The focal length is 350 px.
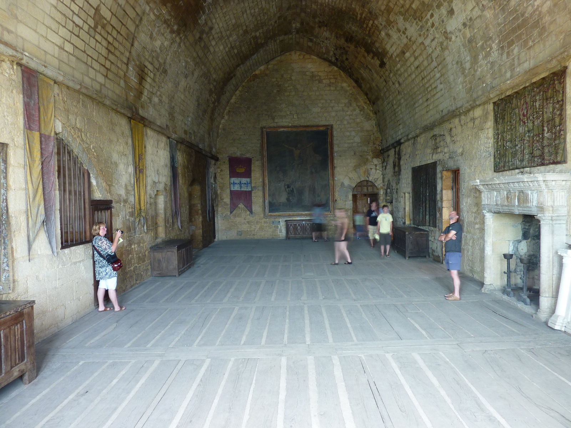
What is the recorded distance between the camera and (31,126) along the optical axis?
448cm

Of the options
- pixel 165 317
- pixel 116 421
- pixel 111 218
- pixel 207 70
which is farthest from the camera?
pixel 207 70

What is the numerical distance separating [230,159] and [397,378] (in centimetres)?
1270

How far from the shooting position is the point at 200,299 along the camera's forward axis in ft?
20.6

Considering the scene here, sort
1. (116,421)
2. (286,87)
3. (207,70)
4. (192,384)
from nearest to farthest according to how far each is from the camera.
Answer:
(116,421) < (192,384) < (207,70) < (286,87)

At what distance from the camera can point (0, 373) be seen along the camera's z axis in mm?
3129

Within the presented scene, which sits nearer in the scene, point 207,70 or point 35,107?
point 35,107

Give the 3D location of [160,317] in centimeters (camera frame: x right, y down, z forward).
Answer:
(-192, 159, 538)

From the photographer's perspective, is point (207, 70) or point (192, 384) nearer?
point (192, 384)

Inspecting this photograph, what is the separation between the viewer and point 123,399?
10.5ft

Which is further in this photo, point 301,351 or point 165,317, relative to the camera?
point 165,317

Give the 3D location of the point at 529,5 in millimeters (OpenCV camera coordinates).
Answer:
(3613, -3080, 5199)

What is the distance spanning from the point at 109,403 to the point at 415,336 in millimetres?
3454

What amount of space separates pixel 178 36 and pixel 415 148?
732 cm

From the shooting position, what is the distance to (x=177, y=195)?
32.4ft

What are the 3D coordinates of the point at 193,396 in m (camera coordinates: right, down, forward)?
(-0.84, 1.67, 3.21)

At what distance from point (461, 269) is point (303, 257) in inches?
166

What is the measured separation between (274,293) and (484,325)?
3430 mm

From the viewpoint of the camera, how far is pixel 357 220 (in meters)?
14.9

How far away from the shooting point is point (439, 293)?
6.30 m

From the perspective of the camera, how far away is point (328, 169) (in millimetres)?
14977

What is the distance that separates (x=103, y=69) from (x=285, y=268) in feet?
18.6

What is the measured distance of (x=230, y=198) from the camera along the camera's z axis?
15.1 metres
